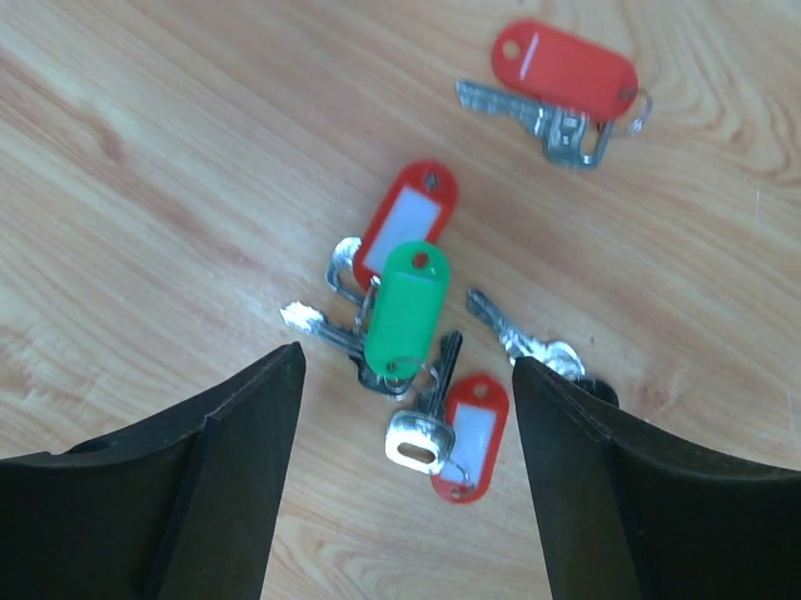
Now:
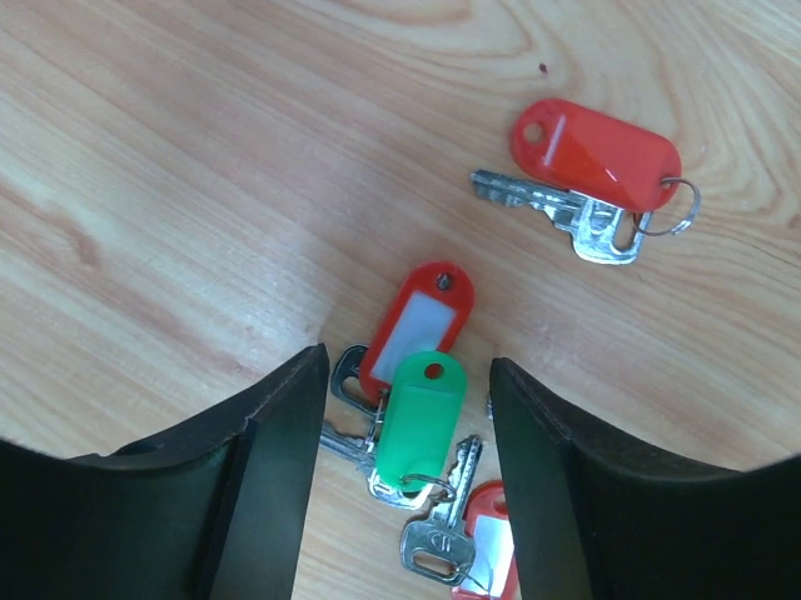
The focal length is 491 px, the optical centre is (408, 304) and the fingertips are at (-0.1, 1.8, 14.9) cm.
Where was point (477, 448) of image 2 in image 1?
[458, 339]
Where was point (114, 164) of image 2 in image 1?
[141, 67]
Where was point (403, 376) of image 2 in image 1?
[392, 265]
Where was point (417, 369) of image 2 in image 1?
[405, 258]
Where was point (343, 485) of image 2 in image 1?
[333, 375]
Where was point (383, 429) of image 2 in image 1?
[372, 317]
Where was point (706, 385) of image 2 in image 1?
[663, 286]
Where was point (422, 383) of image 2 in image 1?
[409, 271]
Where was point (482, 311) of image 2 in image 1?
[464, 209]
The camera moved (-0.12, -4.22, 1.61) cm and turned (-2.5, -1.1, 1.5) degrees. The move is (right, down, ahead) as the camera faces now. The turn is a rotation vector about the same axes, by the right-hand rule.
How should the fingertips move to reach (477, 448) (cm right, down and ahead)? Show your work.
Same point in image 1: (458, 339)
Lens distortion: small
Without the rotation = (458, 339) rotated by (2.5, 1.1, -1.5) degrees = (468, 316)
Parallax in y = 316 − 448 = -132 px
Pixels from centre = 316 − 304 = 12 px
Depth = (focal length × move down − pixels from centre × move ahead) / parallax = (491 × (-4.22) − 12 × 1.61) / (-132) = (-2072.02 − 19.32) / (-132) = -2091.34 / (-132) = 15.8 cm
Right of the camera = (x − centre x) × depth / focal length = (477 − 408) × 15.8 / 491 = 2.2 cm
Down from the camera = (y − centre y) × depth / focal length = (448 − 304) × 15.8 / 491 = 4.6 cm
From the fingertips = (right, down, depth) − fingertips = (2.2, 4.6, 15.8) − (-0.1, 1.8, 14.9) = (2.3, 2.8, 0.9) cm
Between the fingers? no
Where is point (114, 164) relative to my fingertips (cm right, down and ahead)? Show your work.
Same point in image 1: (141, 67)
Lens distortion: small
Without the rotation = (141, 67) rotated by (2.5, 1.1, -1.5) degrees = (141, 50)
Parallax in y = 50 − 164 = -114 px
Pixels from centre = 50 − 304 = -254 px
Depth = (focal length × move down − pixels from centre × move ahead) / parallax = (491 × (-4.22) − (-254) × 1.61) / (-114) = (-2072.02 − (-408.94)) / (-114) = -1663.08 / (-114) = 14.6 cm
Right of the camera ≈ -8.9 cm
Down from the camera ≈ -4.2 cm
From the fingertips = (right, down, depth) − fingertips = (-8.9, -4.2, 14.6) − (-0.1, 1.8, 14.9) = (-8.8, -6.0, -0.3) cm
Between the fingers? no
